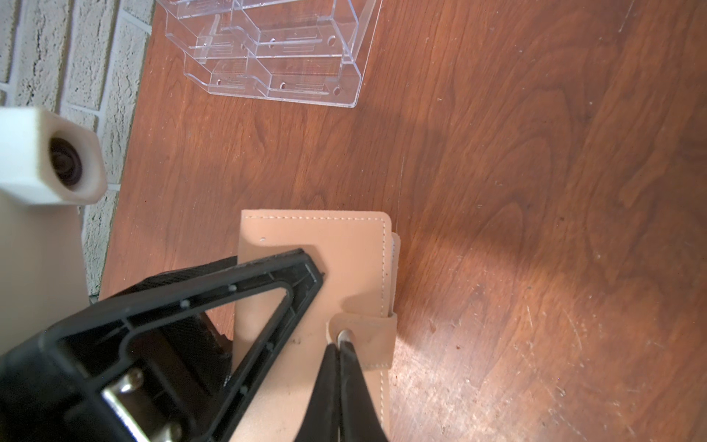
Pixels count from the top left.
**Question:** Say whether pixel (424,150) sits closer to the lens than the tan leather card holder at (344,259) does.
**Answer:** No.

**Question:** Is pixel (568,372) nearer to the camera than pixel (333,319), or the other way round?
**Answer:** Pixel (333,319).

**Question:** What's the spatial distance between pixel (588,172) and the tan leather card holder at (344,259)? I need it in millimeters. No need to be exact.
**Answer:** 137 millimetres.

**Question:** Give me the depth of pixel (151,65). I need it in millimeters. No need to be exact.
**Answer:** 357 millimetres.

**Question:** Which one is less deep in the scene, pixel (588,172) or pixel (274,422)?
**Answer:** Pixel (274,422).

**Question:** what is distance of pixel (573,67) to the camera
I need it in millimeters. No need to be exact.
**Answer:** 134 millimetres.

